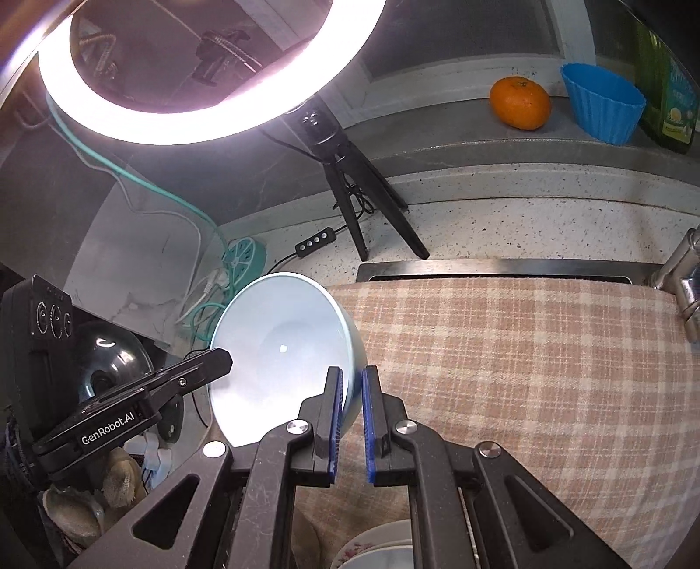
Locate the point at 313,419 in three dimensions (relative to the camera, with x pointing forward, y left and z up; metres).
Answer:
(0.088, 0.013, -0.041)

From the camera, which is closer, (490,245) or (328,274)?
(490,245)

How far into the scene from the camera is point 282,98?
152 mm

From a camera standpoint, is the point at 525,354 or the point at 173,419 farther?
the point at 173,419

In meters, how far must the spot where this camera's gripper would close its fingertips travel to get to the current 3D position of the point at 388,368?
0.138

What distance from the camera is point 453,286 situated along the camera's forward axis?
258 mm

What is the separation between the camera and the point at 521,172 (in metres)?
0.247

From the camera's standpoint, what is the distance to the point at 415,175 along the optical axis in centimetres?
31.7

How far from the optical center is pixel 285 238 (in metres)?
0.478

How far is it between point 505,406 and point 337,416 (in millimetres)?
176

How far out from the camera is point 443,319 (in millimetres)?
253

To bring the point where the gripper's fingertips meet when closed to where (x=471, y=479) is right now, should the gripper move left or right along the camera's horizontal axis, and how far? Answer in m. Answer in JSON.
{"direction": "right", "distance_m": 0.034}

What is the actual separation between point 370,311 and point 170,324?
0.447 metres

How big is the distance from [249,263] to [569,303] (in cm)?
47.4

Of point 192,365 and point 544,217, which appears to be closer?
point 192,365

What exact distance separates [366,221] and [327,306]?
279 millimetres

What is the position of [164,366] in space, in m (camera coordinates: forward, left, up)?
(0.556, 0.477, -0.159)

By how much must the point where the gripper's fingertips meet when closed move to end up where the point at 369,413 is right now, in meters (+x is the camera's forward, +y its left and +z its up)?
(-0.039, -0.005, -0.002)

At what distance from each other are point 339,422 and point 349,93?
431mm

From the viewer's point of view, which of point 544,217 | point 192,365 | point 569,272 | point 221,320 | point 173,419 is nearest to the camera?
point 192,365

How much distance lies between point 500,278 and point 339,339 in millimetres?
182

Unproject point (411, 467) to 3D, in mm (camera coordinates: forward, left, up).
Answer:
(67, -17, -48)

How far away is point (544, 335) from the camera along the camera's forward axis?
196mm

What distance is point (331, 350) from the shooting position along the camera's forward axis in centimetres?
15.2

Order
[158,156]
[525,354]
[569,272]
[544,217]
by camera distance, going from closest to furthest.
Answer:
[525,354]
[569,272]
[544,217]
[158,156]

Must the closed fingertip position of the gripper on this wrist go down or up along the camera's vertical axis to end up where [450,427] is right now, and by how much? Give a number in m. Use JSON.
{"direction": "down", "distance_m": 0.072}

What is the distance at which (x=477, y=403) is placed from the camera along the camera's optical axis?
0.673ft
